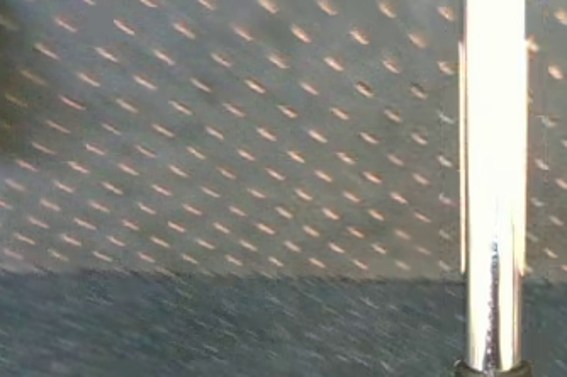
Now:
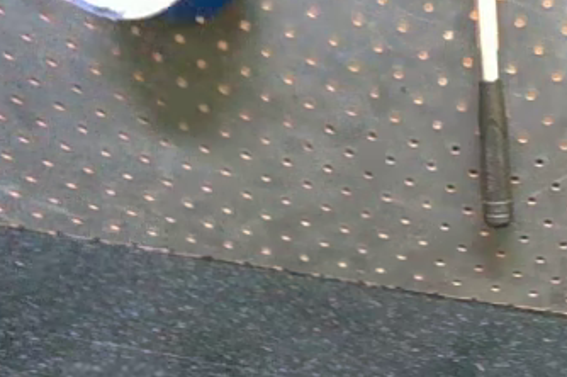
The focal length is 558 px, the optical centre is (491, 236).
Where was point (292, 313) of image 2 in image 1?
[182, 330]
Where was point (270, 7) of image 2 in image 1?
out of view
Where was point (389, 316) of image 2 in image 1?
[289, 315]
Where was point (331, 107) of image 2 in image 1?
[156, 104]
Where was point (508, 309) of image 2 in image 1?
[422, 284]
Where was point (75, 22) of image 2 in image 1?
out of view
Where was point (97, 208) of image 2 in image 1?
out of view
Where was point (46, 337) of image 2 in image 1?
out of view
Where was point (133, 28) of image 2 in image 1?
out of view
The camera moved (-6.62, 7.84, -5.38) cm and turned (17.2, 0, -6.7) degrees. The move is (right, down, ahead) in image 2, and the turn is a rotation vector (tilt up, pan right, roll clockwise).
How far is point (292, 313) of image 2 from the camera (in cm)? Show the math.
Same point in image 1: (182, 330)
Lens distortion: small
Corrected for the turn = (182, 330) rotated by (-17.2, 0, 6.7) degrees = (133, 474)
Shift in y = 474 - 313 = 161 px
Pixels from centre = 474 - 236 = 238 px
Depth = (focal length × move down - pixels from centre × move ahead) / shift = (558 × 7.84 - 238 × (-5.38)) / 161 = (4374.72 - (-1280.44)) / 161 = 5655.16 / 161 = 35.1 cm
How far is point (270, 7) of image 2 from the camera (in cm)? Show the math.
Same point in image 1: out of view, so can't triangulate
Depth ≈ 31.7 cm
